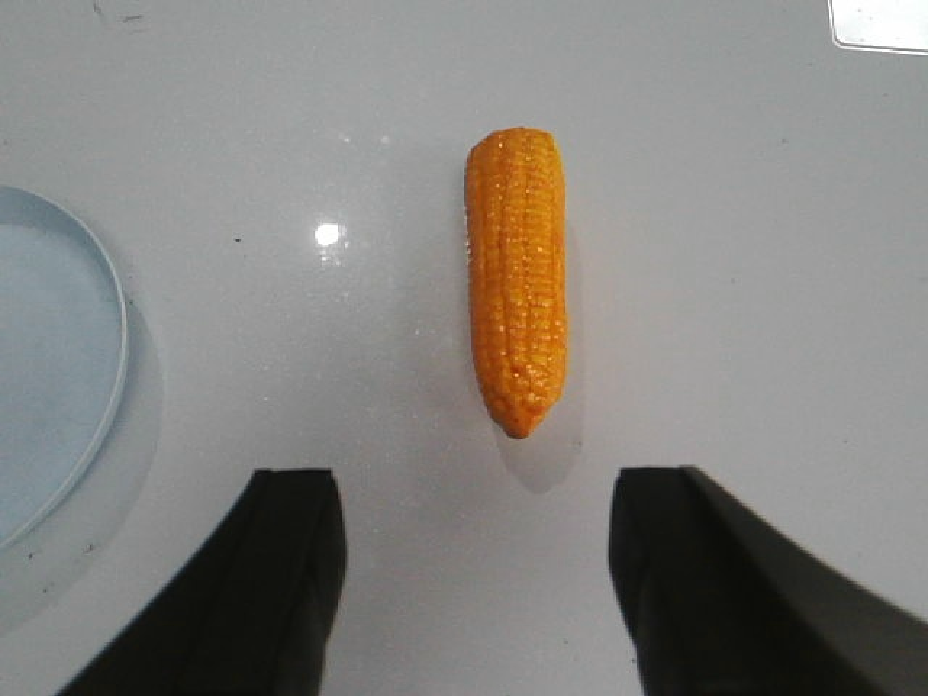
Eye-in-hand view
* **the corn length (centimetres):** 13.2
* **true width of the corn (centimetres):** 4.0
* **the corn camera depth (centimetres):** 28.3
